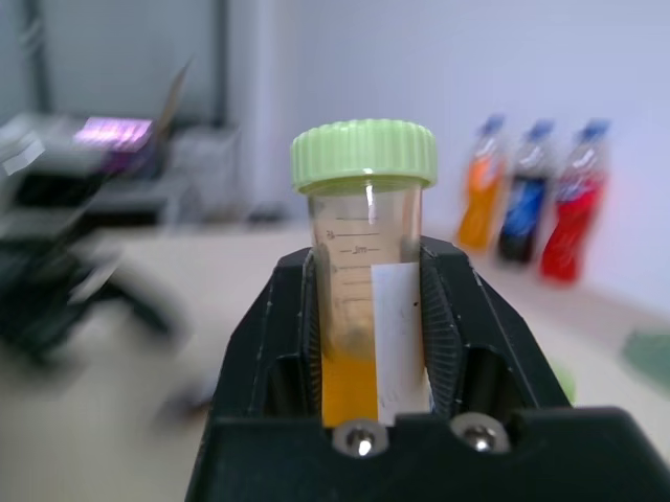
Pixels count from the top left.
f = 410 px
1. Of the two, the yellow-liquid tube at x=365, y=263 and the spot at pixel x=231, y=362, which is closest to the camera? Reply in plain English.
The spot at pixel x=231, y=362 is closer.
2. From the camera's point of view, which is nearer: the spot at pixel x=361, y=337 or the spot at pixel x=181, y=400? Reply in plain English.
It looks like the spot at pixel x=361, y=337 is nearer.
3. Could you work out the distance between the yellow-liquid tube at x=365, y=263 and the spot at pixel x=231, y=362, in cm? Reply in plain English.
It's about 3.5 cm.
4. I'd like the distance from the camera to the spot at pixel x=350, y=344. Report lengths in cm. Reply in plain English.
Roughly 9.0 cm.
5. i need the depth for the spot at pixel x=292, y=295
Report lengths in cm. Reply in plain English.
Close to 7.9 cm.
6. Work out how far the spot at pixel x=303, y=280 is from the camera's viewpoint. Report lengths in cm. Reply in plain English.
About 8.4 cm.
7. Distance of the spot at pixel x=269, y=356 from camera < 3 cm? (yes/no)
no
